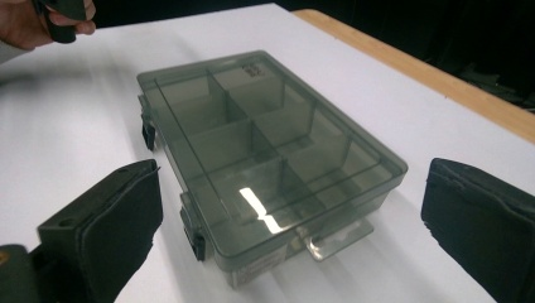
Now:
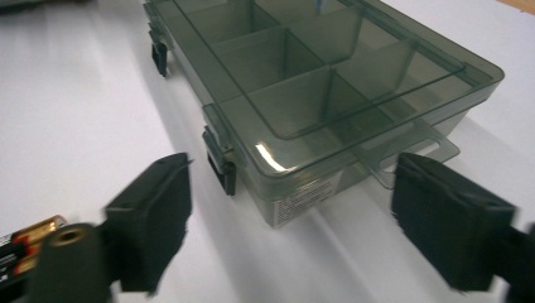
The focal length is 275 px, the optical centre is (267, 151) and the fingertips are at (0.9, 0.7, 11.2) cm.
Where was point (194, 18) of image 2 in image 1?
[177, 110]
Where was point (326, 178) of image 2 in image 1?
[273, 251]
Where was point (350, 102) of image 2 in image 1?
[296, 189]
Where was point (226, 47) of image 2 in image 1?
[201, 137]
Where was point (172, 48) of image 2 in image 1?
[159, 134]
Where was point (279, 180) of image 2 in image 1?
[234, 258]
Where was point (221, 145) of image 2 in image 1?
[192, 224]
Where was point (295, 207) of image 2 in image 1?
[251, 273]
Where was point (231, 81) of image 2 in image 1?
[202, 172]
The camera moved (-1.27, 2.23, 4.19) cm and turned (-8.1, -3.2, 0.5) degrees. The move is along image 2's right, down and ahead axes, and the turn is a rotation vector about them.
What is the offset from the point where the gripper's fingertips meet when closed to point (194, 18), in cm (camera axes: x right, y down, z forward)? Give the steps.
Match in image 1: (177, 110)
Lens distortion: small
Without the rotation = (177, 110) rotated by (8.1, 3.2, -0.5) degrees = (191, 71)
Disparity in y = 71 - 18 = 53 px
Pixels from centre = 71 - 151 = -80 px
Depth = (focal length · move down - pixels from centre · move ahead) / disparity = (275 · 2.23 - (-80) · 4.19) / 53 = (613.25 - (-335.2)) / 53 = 948.45 / 53 = 17.9 cm
Right of the camera = (x - centre x) · depth / focal length = (194 - 267) · 17.9 / 275 = -4.8 cm
Down from the camera = (y - centre y) · depth / focal length = (18 - 151) · 17.9 / 275 = -8.7 cm
Offset = (right, down, depth) - fingertips = (-4.8, -8.7, 17.9) - (0.9, 0.7, 11.2) = (-5.7, -9.4, 6.7) cm
Is that point where the fingertips would close? no
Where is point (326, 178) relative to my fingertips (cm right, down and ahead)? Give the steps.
Match in image 1: (273, 251)
Lens distortion: small
Without the rotation = (273, 251) rotated by (8.1, 3.2, -0.5) degrees = (289, 209)
Disparity in x = 289 - 326 = -37 px
Pixels from centre = 289 - 267 = 22 px
Depth = (focal length · move right - pixels from centre · move ahead) / disparity = (275 · (-1.27) - 22 · 4.19) / (-37) = (-349.25 - 92.18) / (-37) = -441.43 / (-37) = 11.9 cm
Right of the camera = (x - centre x) · depth / focal length = (326 - 267) · 11.9 / 275 = 2.6 cm
Down from the camera = (y - centre y) · depth / focal length = (178 - 151) · 11.9 / 275 = 1.2 cm
Offset = (right, down, depth) - fingertips = (2.6, 1.2, 11.9) - (0.9, 0.7, 11.2) = (1.7, 0.5, 0.7) cm
Is that point where the fingertips would close? yes
